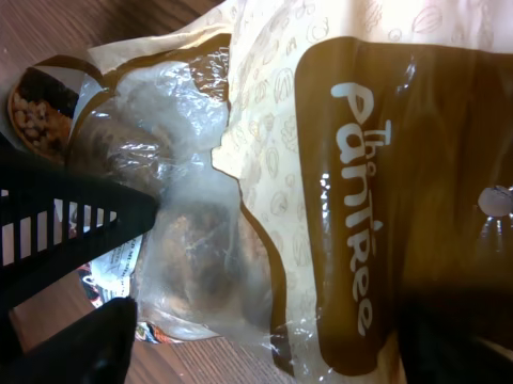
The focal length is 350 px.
range to the packet @ [358, 209] from gripper tips:
4 centimetres
